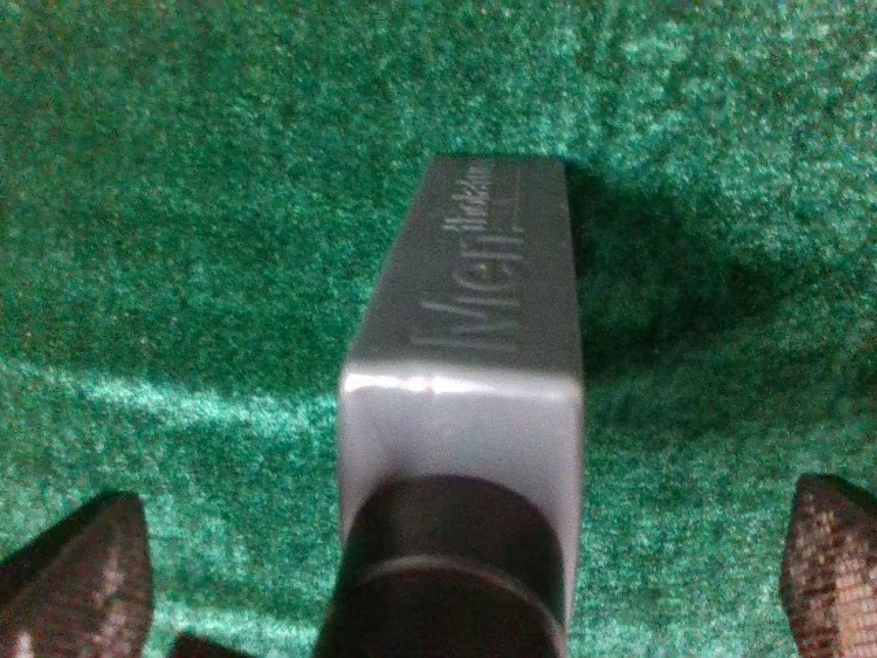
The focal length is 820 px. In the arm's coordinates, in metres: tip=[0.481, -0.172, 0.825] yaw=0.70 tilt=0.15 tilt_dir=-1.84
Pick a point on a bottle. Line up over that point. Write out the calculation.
Bottle: pixel (473, 288)
Where the gripper would land: (502, 271)
Gap right in the image: about -0.002 m
Gap up in the image: about 0.030 m (measured parallel to the ground, though from here the point appears below the landing spot)
Image right, in the arm's axes = (cos(yaw), sin(yaw)) = (cos(0.70), sin(0.70)) = (0.765, 0.644)
Image up, in the arm's axes = (-sin(yaw), cos(yaw)) = (-0.644, 0.765)
Move = gap right * image right + gap up * image up = -0.002 * (0.765, 0.644) + 0.030 * (-0.644, 0.765) = (-0.021, 0.022) m
New position = tip + move = (0.481, -0.172) + (-0.021, 0.022) = (0.460, -0.150) m
Length of the move = sqrt((-0.021)^2 + 0.022^2) = 0.030 m
Already lined up (within 0.02 m)? 0.030 >= 0.02, so no
